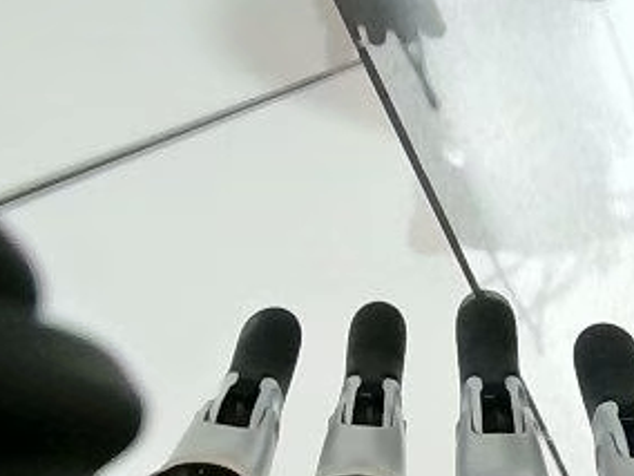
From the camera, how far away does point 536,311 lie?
0.55m

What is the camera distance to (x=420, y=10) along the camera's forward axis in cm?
52.5

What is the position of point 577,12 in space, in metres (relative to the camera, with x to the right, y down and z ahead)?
(0.187, -0.161, 0.489)

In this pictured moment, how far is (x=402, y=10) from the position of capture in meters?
0.53

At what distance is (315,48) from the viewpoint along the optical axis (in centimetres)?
44.7

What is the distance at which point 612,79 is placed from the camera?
493 millimetres

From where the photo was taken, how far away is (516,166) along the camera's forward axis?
53.2cm

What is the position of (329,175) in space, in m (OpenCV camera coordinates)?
(0.008, -0.037, 0.415)

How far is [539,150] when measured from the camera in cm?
52.3

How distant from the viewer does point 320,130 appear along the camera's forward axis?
1.381 ft

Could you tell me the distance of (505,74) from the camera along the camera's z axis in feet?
1.70

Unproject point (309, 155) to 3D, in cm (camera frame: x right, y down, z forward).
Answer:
(-0.4, -4.8, 40.4)
